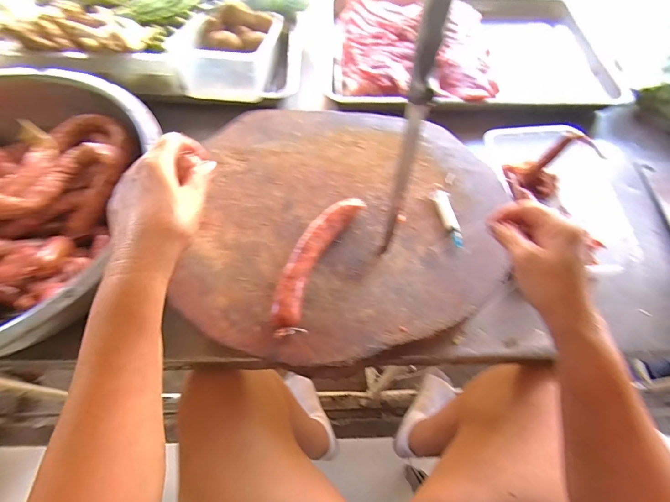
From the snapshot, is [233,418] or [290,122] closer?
[233,418]

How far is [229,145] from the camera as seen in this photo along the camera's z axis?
51.4 centimetres

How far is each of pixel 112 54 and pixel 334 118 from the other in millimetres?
363

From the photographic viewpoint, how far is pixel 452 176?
492 millimetres

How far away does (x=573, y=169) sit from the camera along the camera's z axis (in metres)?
0.600

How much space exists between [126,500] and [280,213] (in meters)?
0.314

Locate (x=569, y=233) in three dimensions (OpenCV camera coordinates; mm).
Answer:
(202, -15, 300)

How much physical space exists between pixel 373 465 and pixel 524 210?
2.684 ft

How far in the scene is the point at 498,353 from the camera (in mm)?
469

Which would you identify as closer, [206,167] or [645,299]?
[206,167]

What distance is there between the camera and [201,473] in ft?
1.305

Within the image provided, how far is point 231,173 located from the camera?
486 mm

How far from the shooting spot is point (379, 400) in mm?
883

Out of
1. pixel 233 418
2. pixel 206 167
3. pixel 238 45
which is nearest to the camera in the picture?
pixel 206 167

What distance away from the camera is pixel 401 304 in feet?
1.309

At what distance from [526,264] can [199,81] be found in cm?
57.4

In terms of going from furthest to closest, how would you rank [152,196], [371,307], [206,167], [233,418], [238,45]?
[238,45], [233,418], [371,307], [206,167], [152,196]

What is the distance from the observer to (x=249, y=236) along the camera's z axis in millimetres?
433

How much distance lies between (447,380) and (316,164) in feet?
2.265

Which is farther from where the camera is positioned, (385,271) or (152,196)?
(385,271)

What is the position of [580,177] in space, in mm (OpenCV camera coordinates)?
(420, -125, 599)

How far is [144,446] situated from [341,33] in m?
0.859

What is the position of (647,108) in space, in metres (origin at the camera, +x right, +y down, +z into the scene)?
(0.650, -0.296, 0.727)
